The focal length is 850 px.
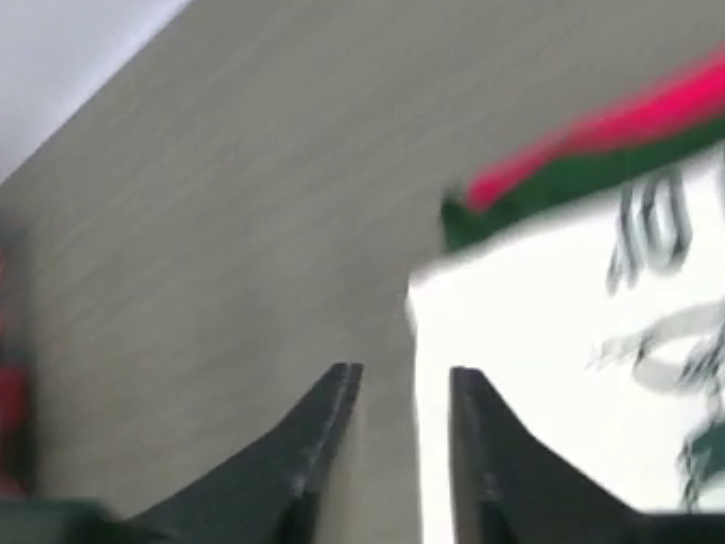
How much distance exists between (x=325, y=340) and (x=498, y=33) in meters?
0.18

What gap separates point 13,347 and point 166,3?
354 millimetres

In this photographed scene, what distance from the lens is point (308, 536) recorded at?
0.237ft

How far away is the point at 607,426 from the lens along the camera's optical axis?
25.8cm

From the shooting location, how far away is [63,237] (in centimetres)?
73.1

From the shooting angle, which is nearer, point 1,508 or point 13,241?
point 1,508

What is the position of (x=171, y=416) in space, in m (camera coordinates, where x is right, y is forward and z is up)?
(-0.127, 0.570, -0.096)

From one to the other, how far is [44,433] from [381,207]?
0.43 meters

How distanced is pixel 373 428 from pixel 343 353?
46mm

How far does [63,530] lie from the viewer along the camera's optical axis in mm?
35

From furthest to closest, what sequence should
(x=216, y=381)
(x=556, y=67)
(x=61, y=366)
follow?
(x=61, y=366) > (x=216, y=381) > (x=556, y=67)

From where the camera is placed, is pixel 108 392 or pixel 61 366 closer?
pixel 108 392

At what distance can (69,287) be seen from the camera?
712 millimetres

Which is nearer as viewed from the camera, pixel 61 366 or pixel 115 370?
pixel 115 370

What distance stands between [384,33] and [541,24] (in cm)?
10.6

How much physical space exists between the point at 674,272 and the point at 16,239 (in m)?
0.70

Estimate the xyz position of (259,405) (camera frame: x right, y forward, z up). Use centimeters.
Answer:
(-6.0, 49.7, -7.8)

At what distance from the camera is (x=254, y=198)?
52.4 centimetres

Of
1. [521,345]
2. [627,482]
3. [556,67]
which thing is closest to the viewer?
[627,482]

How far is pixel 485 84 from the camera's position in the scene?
394 millimetres

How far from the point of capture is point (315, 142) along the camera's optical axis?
0.49 metres

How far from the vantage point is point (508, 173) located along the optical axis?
0.37 m

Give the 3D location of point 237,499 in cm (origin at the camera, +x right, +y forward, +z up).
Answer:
(-1.2, 8.4, -2.2)
